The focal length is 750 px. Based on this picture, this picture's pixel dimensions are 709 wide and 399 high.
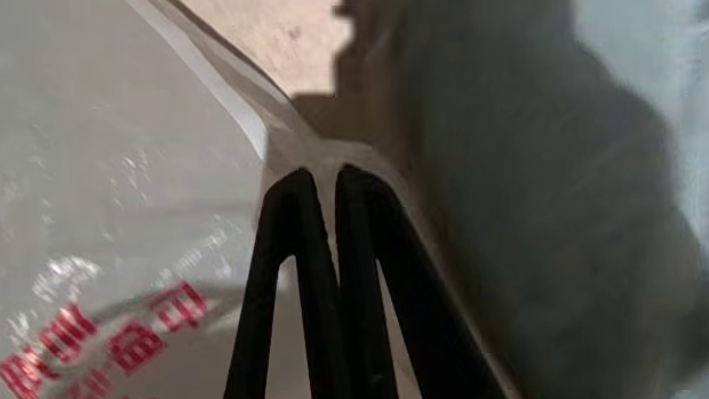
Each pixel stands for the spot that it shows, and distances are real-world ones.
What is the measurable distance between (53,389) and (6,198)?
0.266ft

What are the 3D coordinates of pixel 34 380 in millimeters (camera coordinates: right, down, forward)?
(-130, 73, 288)

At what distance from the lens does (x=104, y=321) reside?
0.297 meters

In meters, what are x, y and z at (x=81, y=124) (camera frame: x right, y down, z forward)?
(-0.116, -0.032, 0.306)

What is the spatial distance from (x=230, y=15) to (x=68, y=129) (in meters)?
0.121

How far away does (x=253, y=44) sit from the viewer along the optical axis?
1.283 feet

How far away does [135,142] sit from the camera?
307mm

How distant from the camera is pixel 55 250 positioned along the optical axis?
0.950ft

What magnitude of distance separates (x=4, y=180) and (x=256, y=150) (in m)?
0.107

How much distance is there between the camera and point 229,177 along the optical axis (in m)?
0.316

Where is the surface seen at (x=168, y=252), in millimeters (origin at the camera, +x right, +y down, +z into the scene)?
(-78, 22, 305)

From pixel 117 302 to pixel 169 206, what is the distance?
0.149 ft

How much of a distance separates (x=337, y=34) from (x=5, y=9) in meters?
0.160

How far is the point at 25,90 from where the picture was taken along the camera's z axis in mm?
308

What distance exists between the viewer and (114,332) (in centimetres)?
30.2

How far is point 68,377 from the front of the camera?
293mm

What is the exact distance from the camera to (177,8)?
39.2 cm
